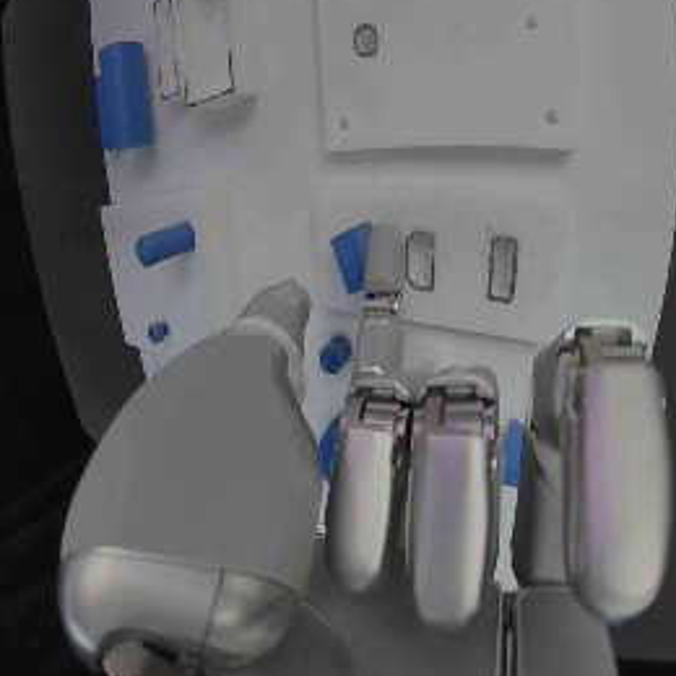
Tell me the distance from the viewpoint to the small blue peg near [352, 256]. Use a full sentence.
In camera coordinates, the small blue peg near [352, 256] has a depth of 146 millimetres.

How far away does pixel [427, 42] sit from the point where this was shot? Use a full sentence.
From the lens, pixel [427, 42] is about 124 millimetres away.

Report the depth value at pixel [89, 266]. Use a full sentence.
The distance between the camera and pixel [89, 266] comes out to 320 millimetres.

